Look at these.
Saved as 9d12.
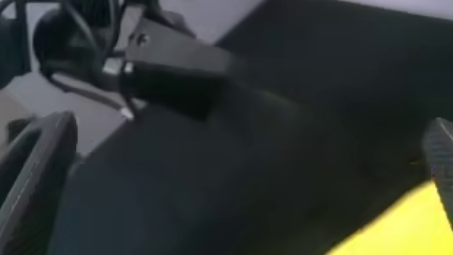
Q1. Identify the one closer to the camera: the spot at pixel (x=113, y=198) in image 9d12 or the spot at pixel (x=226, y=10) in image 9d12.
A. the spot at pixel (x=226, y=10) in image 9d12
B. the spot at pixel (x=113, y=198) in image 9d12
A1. B

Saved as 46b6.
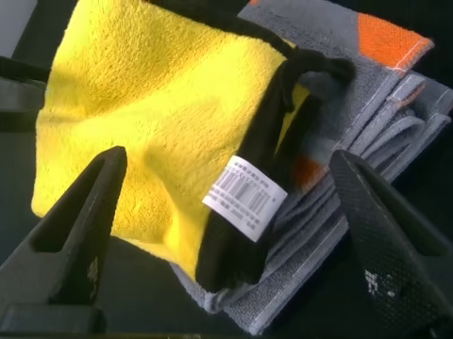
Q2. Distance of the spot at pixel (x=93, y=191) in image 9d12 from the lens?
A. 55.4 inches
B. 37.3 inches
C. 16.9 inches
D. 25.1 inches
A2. D

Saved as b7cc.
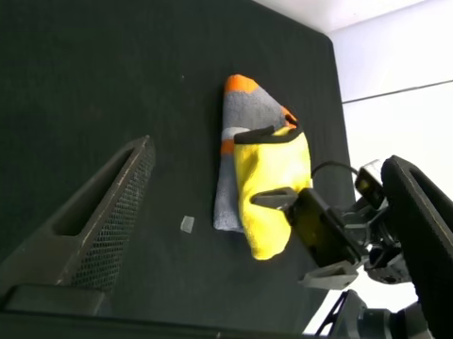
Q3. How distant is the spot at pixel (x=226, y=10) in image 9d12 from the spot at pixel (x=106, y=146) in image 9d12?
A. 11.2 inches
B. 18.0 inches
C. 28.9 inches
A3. A

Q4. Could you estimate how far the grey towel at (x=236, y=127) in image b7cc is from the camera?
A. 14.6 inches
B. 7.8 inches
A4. A

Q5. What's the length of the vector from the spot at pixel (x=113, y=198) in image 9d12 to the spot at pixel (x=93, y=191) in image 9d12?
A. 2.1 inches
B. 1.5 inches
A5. A

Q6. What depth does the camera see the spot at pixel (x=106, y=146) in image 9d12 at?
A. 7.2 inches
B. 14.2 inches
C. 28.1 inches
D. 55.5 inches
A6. C

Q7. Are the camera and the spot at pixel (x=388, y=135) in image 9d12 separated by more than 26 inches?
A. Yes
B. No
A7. B

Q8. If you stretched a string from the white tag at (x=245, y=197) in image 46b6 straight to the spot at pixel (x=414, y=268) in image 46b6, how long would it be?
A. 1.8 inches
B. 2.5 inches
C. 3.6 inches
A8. B

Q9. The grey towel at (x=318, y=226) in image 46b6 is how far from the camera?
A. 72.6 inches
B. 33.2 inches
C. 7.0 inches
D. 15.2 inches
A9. C

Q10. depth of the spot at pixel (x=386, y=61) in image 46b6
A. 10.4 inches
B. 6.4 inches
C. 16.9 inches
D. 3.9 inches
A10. B

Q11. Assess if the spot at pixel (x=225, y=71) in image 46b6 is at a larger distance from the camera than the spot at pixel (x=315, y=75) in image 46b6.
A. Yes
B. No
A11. B

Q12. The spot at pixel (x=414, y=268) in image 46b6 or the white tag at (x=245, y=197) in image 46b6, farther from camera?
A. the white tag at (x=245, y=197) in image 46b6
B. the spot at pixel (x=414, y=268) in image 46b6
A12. A

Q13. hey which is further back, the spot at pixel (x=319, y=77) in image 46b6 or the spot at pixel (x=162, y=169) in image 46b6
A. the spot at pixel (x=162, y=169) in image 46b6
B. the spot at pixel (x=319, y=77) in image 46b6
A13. B

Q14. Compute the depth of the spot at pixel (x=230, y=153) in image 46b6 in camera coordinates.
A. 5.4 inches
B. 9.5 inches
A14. A

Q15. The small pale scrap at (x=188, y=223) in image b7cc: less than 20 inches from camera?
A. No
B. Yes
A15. B

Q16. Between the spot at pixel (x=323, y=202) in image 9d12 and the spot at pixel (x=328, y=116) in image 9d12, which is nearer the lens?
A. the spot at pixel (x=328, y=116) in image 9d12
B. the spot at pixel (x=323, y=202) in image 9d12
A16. B

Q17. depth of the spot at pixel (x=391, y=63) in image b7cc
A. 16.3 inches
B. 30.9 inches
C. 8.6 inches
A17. B

